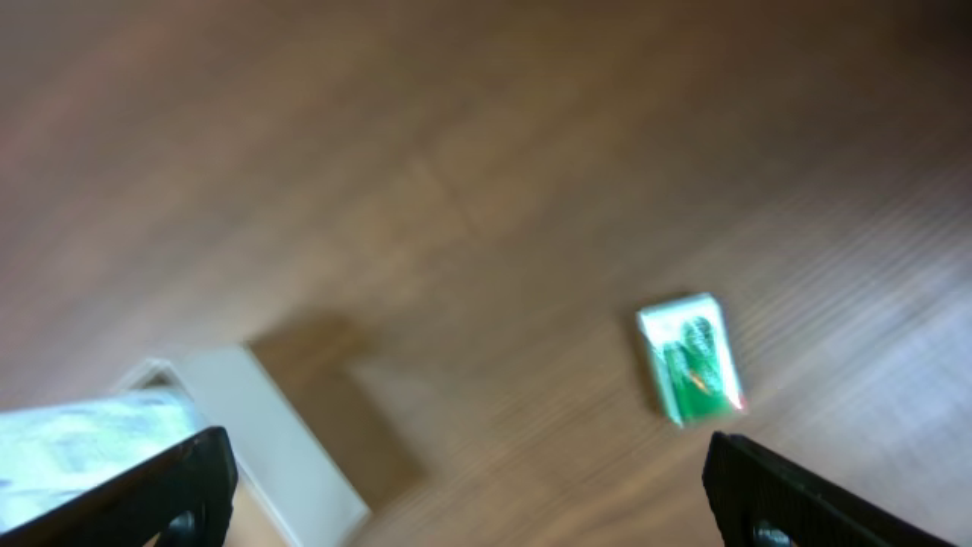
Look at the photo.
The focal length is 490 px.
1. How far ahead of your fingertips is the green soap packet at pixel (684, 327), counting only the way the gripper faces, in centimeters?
26.5cm ahead.
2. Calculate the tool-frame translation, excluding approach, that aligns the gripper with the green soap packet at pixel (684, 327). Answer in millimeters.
The alignment correction needed for the green soap packet at pixel (684, 327) in the gripper's frame is 159mm right and 130mm down.
